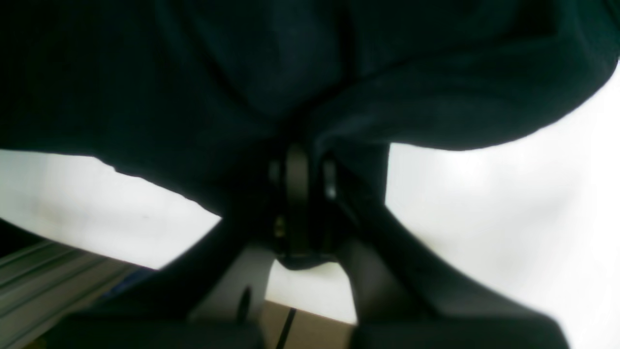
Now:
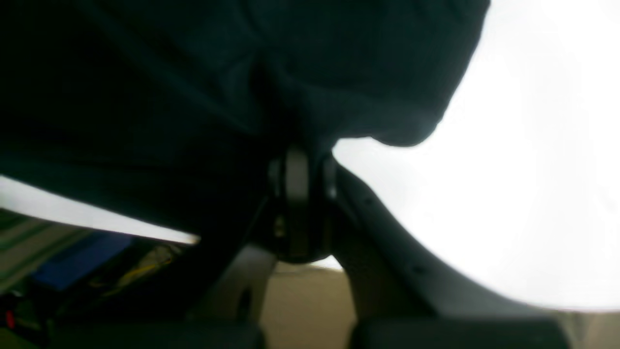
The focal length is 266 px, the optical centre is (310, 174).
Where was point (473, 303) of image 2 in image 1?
on the gripper
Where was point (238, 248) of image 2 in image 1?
on the gripper
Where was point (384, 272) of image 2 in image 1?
on the gripper
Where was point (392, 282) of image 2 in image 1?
on the gripper
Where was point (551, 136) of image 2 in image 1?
out of view
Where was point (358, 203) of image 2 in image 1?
on the gripper
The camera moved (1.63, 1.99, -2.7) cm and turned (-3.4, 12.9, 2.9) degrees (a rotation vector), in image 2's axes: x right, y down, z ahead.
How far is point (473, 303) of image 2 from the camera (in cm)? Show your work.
Same point in image 1: it moves with the camera, so can't triangulate
Estimated depth ≈ 4.8 cm
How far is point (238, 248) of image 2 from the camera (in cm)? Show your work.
Same point in image 1: it moves with the camera, so can't triangulate
Estimated depth ≈ 6.4 cm
